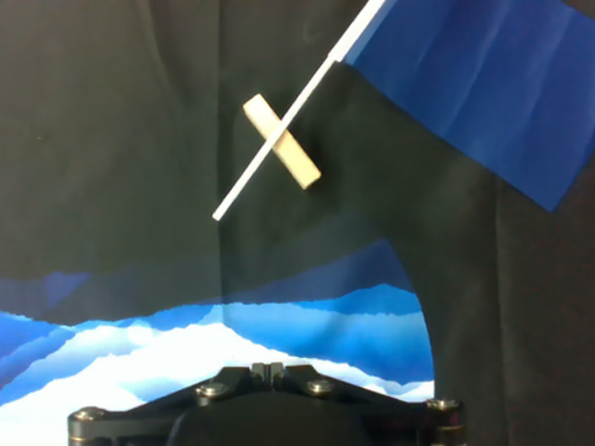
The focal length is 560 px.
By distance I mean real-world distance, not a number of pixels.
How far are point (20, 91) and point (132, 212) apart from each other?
128 mm

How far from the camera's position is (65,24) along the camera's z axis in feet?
1.402

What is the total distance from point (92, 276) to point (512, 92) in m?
0.348

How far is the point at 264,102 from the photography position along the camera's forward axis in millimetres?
411

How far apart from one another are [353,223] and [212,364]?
0.493 feet

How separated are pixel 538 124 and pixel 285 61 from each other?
0.197 meters

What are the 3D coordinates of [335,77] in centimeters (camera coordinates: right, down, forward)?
(2.9, -11.2, 43.0)

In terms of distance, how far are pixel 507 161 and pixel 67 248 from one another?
0.340 meters

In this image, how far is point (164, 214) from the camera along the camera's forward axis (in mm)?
424

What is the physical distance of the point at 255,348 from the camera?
0.421 metres

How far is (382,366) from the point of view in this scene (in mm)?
421

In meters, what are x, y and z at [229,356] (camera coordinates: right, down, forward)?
(-0.051, 0.100, 0.420)

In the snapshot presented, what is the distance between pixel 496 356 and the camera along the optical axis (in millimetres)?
423

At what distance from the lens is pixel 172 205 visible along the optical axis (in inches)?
16.69

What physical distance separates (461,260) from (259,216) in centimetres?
15.6

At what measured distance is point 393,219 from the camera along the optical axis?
1.399 feet

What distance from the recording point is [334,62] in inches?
16.59

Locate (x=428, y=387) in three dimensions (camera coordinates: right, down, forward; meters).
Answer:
(0.097, 0.122, 0.421)
